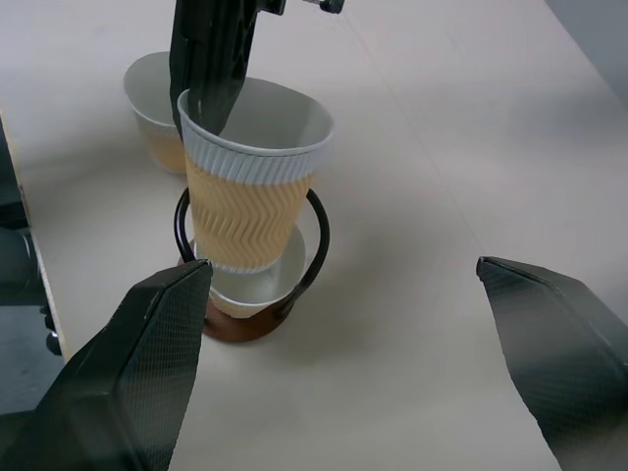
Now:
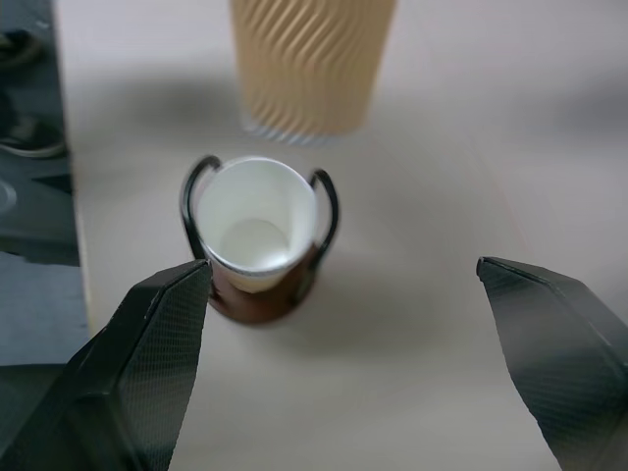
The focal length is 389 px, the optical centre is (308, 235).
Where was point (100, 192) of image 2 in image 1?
[59, 226]
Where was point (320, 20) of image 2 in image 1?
moved
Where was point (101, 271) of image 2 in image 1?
[70, 309]
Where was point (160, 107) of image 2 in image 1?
[114, 131]
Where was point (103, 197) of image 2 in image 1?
[63, 230]
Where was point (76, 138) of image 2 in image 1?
[23, 170]
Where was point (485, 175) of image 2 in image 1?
[437, 173]
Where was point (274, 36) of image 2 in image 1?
moved
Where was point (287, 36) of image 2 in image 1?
moved
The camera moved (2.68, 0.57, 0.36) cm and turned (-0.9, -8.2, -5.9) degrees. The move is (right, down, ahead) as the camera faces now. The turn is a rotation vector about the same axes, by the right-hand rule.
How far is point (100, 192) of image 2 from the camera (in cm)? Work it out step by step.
Same point in image 1: (59, 226)
Lens distortion: small
Without the rotation = (59, 226) rotated by (0.9, 8.2, 5.9) degrees = (133, 200)
Parallax in x = 133 − 100 = 33 px
Pixels from centre = 133 − 308 = -175 px
Depth = (focal length × move right − pixels from centre × move ahead) ÷ parallax = (389 × 2.68 − (-175) × 0.36) ÷ 33 = (1042.52 − (-63)) ÷ 33 = 1105.52 ÷ 33 = 33.5 cm
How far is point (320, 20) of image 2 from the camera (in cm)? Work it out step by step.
Same point in image 1: it moved, so can't triangulate
Depth ≈ 13.0 cm
